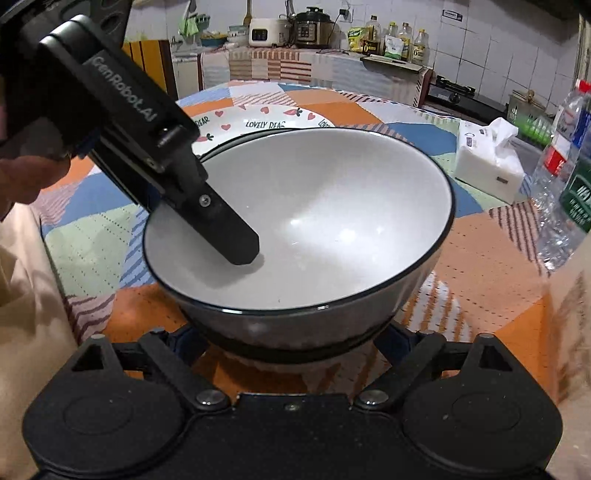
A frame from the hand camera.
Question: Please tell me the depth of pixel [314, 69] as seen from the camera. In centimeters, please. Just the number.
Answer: 117.5

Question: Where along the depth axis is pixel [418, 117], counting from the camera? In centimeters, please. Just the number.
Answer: 48.9

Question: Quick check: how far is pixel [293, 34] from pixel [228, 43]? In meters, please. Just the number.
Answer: 0.537

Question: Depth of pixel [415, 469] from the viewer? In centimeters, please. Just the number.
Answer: 3.4

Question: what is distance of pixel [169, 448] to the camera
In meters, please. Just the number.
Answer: 0.038

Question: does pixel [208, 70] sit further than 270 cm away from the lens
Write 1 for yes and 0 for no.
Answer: 0

